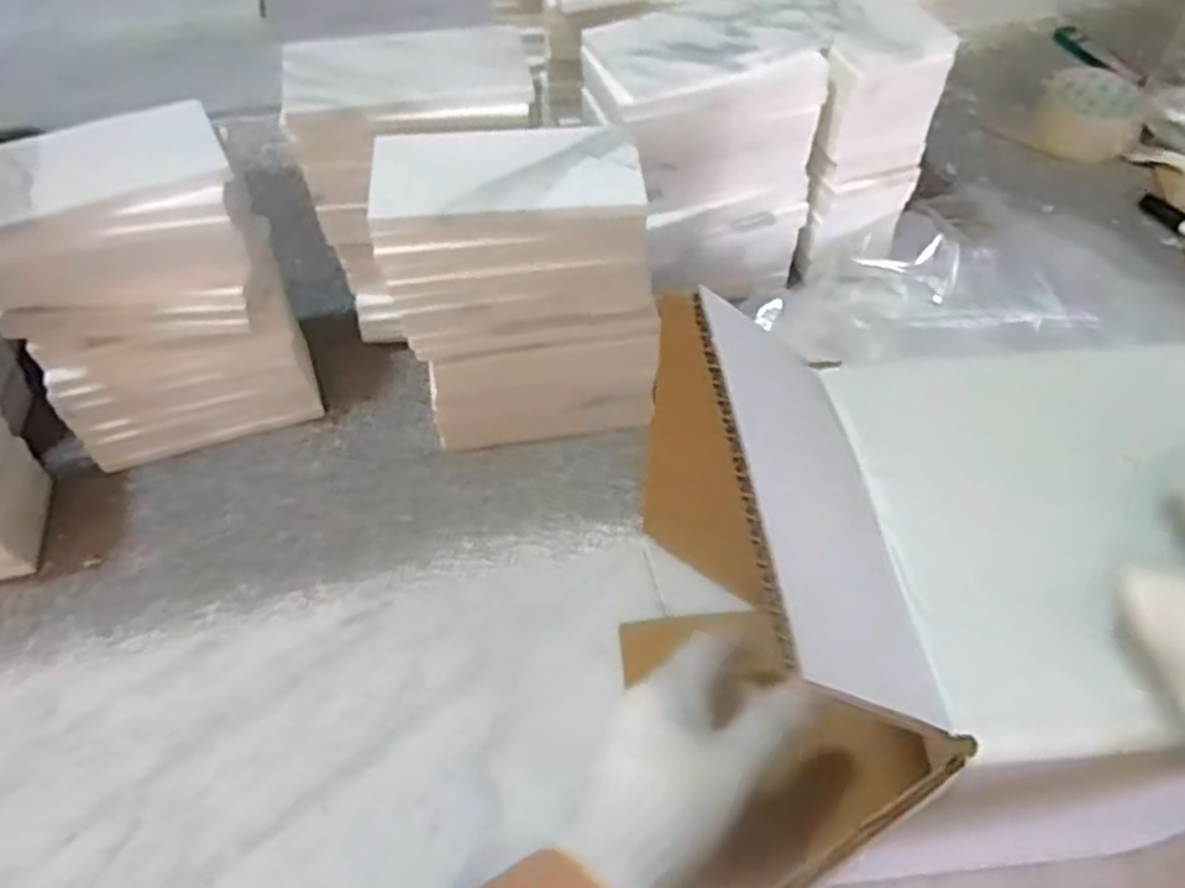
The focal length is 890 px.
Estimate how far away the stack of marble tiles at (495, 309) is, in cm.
57.0
